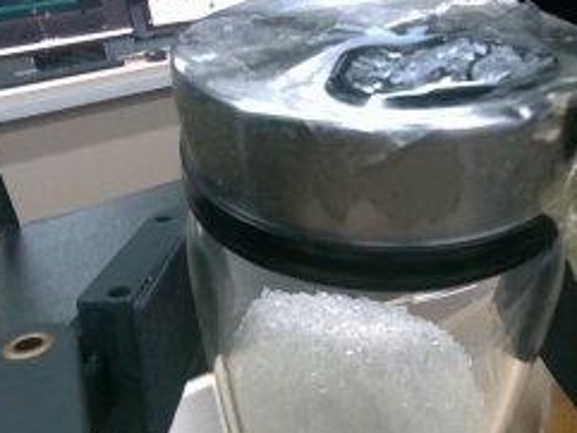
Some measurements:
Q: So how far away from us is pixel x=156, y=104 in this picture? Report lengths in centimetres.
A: 145.8 cm
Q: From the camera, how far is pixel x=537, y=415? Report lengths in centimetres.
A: 33.2 cm
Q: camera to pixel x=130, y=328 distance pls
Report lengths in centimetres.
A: 7.5 cm
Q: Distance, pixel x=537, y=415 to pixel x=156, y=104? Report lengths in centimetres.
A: 131.9 cm
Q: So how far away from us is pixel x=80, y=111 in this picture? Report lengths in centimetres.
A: 138.7 cm
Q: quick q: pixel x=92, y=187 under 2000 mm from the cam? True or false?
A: True
